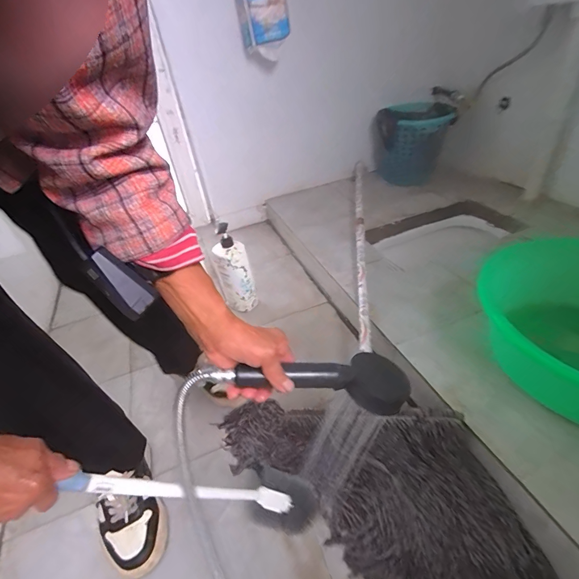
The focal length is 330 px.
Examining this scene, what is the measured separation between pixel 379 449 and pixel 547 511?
24.6 centimetres

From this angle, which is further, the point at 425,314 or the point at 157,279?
the point at 425,314

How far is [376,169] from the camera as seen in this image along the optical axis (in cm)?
152.1

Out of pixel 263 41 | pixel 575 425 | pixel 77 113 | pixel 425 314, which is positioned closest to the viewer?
pixel 77 113

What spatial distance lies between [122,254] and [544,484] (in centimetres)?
65.2

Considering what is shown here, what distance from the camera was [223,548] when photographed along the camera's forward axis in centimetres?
54.8

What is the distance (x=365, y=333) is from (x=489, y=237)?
0.828m

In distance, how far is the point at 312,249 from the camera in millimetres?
1081

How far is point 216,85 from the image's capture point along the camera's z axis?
158.1cm

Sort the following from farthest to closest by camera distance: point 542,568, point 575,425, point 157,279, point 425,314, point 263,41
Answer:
1. point 263,41
2. point 425,314
3. point 575,425
4. point 542,568
5. point 157,279

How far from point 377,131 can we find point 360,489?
4.545 feet

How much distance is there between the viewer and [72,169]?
0.834ft

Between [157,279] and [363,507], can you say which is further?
[363,507]

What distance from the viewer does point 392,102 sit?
1.437 meters

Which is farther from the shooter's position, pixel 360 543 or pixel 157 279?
pixel 360 543

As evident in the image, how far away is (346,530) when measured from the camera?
555mm

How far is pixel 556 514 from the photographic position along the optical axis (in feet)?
1.526

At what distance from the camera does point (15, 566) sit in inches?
21.69

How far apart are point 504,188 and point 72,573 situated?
1.900 metres

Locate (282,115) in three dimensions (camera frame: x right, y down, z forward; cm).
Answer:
(-3.6, -89.6, 167.8)

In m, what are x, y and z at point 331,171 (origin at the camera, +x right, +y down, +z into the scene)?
(0.214, -0.599, 1.652)

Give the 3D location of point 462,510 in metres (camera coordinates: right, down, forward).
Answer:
(0.287, 0.367, 0.541)

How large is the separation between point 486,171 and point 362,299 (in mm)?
1209
